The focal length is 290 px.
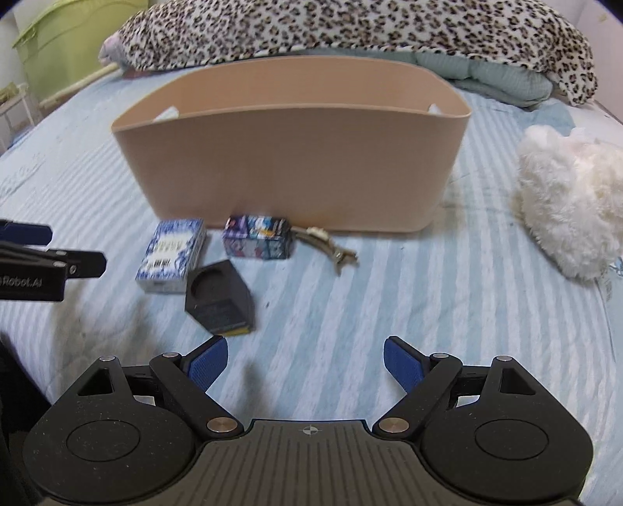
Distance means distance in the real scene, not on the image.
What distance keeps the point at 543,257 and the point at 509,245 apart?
4.7 cm

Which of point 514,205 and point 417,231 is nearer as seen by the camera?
point 417,231

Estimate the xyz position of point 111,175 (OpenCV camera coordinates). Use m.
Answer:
(-0.287, -0.142, 0.332)

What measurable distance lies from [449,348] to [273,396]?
0.412ft

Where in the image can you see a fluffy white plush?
[572,202]

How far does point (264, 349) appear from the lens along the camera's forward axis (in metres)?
0.191

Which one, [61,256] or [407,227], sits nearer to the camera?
[61,256]

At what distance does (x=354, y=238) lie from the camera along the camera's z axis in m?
0.245

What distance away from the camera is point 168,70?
2.264 ft

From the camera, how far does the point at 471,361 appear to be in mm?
178

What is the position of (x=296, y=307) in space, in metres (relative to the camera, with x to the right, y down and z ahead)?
(-0.010, 0.024, 0.209)

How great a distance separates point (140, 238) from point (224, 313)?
0.498 ft

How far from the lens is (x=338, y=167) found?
7.41 inches

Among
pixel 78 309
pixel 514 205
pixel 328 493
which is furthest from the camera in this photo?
pixel 514 205

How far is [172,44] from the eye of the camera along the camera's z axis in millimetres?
597

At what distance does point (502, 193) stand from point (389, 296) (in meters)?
0.217

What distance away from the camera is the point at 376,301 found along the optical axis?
21.0 cm

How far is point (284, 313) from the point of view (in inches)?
8.11
